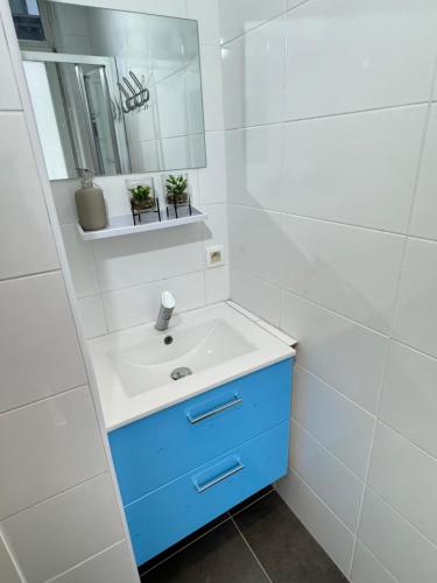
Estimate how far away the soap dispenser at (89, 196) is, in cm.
100.6
